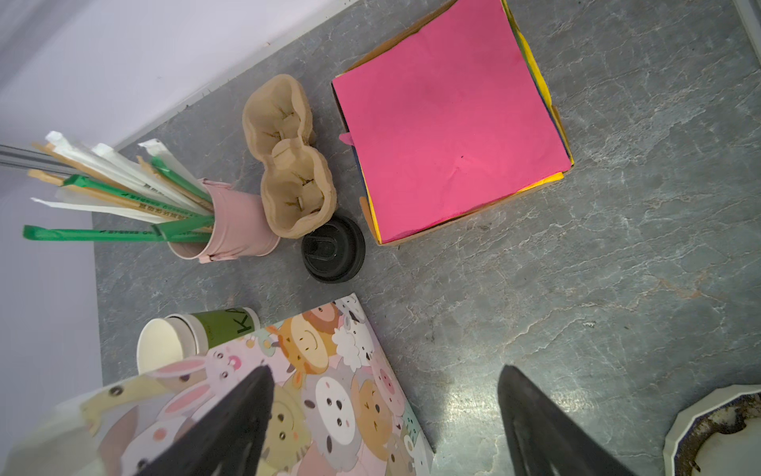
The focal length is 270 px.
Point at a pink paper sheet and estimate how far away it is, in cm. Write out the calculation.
Pixel: (456, 136)
Edge pixels: (407, 38), (478, 206)
Apparent span = √((478 − 407)² + (206 − 38)²) = 182 px
Physical span ≈ 19.4 cm
Distance = focal length × physical span / apparent span = 270 × 19.4 / 182 = 28.8 cm
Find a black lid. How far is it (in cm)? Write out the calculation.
Pixel: (334, 245)
Edge pixels: (308, 270), (361, 233)
Apparent span = √((361 − 308)² + (270 − 233)²) = 65 px
Physical span ≈ 8.6 cm
Distance = focal length × physical span / apparent span = 270 × 8.6 / 65 = 35.7 cm
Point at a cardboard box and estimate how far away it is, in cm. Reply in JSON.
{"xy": [387, 45], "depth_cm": 30.9}
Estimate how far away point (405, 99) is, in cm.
30.6
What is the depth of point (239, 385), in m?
0.084
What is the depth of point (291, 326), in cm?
24.2
